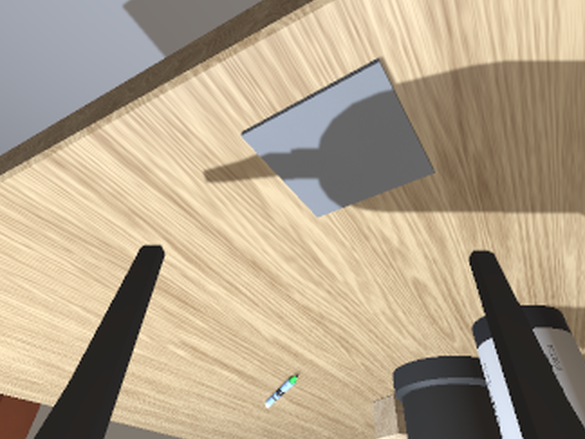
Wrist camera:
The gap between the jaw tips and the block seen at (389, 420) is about 33.3 cm.
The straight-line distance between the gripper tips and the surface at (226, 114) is 5.7 cm.
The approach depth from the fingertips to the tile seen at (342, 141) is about 3.2 cm.
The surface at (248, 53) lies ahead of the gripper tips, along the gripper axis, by 3.4 cm.
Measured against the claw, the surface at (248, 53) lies left.
